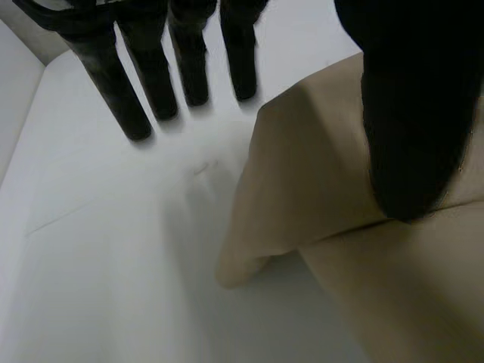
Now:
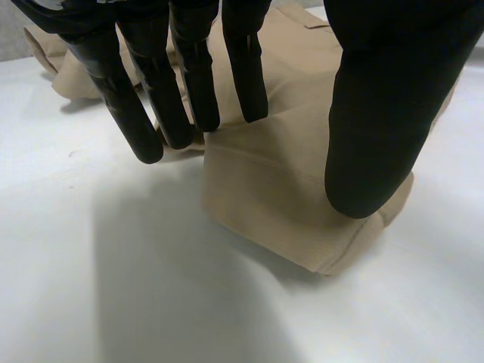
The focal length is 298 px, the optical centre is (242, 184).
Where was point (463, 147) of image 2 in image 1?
out of view
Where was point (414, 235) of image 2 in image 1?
out of view
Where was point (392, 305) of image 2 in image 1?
out of view
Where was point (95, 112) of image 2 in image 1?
[265, 32]
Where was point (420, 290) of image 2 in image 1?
out of view
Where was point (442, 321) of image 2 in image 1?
out of view
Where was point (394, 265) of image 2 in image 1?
out of view
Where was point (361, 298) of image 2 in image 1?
out of view
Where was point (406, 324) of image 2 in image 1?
out of view
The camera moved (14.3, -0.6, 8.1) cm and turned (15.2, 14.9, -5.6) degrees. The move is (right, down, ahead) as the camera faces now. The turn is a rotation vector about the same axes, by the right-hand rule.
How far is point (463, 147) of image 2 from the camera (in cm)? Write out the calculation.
Same point in image 1: out of view, so can't triangulate
Estimated depth: about 35.3 cm
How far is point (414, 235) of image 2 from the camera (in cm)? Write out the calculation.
Same point in image 1: out of view, so can't triangulate
Estimated depth: about 27.0 cm
